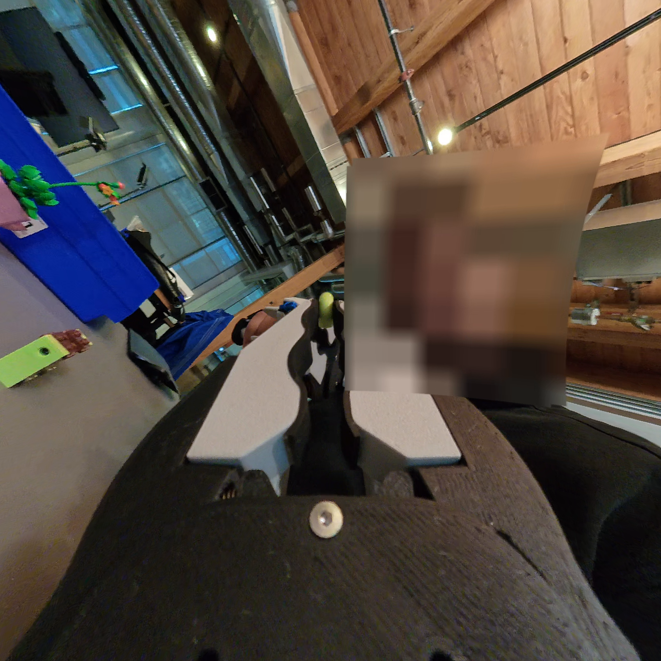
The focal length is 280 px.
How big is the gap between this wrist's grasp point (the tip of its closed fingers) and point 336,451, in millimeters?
241

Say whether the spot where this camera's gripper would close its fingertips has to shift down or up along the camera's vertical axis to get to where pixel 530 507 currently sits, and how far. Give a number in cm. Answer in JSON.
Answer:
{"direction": "down", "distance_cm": 5.0}

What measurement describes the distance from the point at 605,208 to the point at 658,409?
1.471m

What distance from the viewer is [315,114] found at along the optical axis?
8.268 feet

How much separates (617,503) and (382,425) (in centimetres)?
24.8

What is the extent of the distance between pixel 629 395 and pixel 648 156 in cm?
174.2

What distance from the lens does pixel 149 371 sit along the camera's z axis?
457 millimetres

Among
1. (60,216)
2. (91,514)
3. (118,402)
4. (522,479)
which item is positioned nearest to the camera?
(522,479)

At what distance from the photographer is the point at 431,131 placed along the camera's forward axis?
2548 millimetres

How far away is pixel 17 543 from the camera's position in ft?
0.359

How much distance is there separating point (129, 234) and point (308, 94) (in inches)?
82.88

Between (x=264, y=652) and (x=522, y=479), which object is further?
(x=522, y=479)

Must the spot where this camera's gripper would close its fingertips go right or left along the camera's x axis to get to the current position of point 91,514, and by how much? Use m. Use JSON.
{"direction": "left", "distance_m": 0.131}

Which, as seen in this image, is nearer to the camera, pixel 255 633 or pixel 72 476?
pixel 255 633

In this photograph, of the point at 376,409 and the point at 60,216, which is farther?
the point at 60,216

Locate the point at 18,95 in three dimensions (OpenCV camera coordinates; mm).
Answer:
(-1633, -1228, 1449)

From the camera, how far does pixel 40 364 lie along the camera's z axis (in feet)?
0.558

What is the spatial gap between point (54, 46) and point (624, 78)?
6915 mm

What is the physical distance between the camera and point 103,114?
4.479 m

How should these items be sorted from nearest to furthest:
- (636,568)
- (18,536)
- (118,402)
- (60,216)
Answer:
(18,536) < (636,568) < (118,402) < (60,216)

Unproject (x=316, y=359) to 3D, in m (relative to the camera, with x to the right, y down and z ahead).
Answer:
(-0.012, 0.025, 0.238)

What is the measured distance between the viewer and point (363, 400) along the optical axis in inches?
3.10

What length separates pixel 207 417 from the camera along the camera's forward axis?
7.4cm

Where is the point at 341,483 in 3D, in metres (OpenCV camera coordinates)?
(0.011, 0.164, 0.298)

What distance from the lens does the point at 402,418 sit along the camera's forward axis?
7.4 centimetres

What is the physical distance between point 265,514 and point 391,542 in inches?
0.89

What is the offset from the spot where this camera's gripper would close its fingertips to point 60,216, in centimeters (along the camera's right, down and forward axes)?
(-32.0, -12.1, 17.6)
